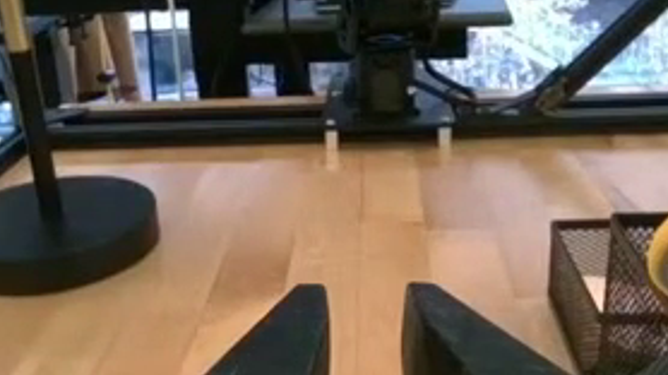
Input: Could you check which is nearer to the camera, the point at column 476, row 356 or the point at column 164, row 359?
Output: The point at column 476, row 356, by the look of it.
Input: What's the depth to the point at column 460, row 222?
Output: Somewhere near 23.4 inches.
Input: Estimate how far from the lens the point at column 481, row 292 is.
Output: About 19.6 inches.
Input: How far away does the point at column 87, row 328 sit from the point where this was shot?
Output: 18.6 inches, roughly.
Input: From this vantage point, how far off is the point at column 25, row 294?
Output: 20.1 inches.
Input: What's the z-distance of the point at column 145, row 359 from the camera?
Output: About 17.3 inches from the camera.
